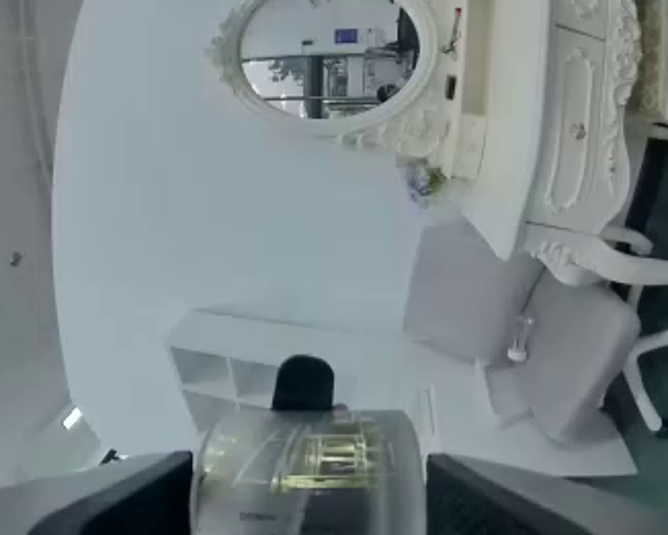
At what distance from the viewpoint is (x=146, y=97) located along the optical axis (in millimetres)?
992

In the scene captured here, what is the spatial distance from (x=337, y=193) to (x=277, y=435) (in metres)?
1.042

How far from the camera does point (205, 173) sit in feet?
3.598

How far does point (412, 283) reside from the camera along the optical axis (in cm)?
112.6

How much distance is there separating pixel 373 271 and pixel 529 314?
577 mm

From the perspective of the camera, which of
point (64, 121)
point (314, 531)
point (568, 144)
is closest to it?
point (314, 531)

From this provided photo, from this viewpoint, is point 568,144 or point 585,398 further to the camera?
point 585,398

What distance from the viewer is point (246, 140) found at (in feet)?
3.373

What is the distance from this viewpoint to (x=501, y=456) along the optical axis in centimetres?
77.5

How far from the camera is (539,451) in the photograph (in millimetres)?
781

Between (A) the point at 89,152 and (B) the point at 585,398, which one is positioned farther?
(A) the point at 89,152

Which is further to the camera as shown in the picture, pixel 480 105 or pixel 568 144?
pixel 480 105

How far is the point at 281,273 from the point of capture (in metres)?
1.242

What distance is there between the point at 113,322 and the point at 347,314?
1.368m

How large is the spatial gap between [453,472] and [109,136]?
151.8cm

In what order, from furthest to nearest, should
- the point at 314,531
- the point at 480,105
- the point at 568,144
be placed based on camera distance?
the point at 480,105 > the point at 568,144 > the point at 314,531

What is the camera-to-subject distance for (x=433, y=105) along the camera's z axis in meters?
0.874

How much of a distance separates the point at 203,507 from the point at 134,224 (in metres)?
1.473

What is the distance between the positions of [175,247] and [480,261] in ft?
3.936

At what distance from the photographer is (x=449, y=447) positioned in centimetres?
80.8

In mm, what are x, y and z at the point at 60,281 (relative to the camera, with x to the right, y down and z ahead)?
(-1668, 38, 1489)

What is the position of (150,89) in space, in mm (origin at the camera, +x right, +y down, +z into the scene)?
(-659, -687, 977)

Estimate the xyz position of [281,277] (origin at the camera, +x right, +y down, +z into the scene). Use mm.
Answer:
(-212, 40, 1249)
